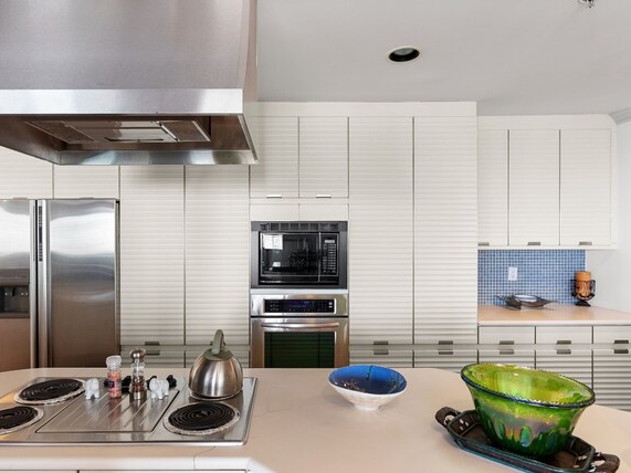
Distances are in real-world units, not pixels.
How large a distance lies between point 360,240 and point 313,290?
480 millimetres

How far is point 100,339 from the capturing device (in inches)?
98.1

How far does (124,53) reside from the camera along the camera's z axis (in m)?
1.00

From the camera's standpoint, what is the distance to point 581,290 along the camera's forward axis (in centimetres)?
321

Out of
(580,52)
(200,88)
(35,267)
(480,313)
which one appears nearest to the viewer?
(200,88)

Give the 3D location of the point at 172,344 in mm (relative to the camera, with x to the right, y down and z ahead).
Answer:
(-983, 742, 2611)

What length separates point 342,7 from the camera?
1596 millimetres

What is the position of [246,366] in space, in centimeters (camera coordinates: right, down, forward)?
(-47, 89, 261)

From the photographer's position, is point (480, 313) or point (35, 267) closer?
point (35, 267)

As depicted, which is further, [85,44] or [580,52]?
[580,52]

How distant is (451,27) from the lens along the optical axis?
1755mm

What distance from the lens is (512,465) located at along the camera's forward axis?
0.97 meters

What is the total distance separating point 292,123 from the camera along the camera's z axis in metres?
2.69

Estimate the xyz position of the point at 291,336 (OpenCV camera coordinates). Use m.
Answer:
(-0.17, 0.68, 2.60)

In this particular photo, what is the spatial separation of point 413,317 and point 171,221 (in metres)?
1.81

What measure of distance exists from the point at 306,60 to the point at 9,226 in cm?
216

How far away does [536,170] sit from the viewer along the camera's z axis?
9.95 ft

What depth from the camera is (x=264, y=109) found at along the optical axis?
270cm

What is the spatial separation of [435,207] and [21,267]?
2788 millimetres

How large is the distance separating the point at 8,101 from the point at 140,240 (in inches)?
69.0

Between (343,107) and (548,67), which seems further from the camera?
(343,107)

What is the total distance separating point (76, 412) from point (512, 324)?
2578 millimetres

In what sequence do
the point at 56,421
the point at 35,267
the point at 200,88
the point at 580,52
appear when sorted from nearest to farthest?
the point at 200,88 → the point at 56,421 → the point at 580,52 → the point at 35,267
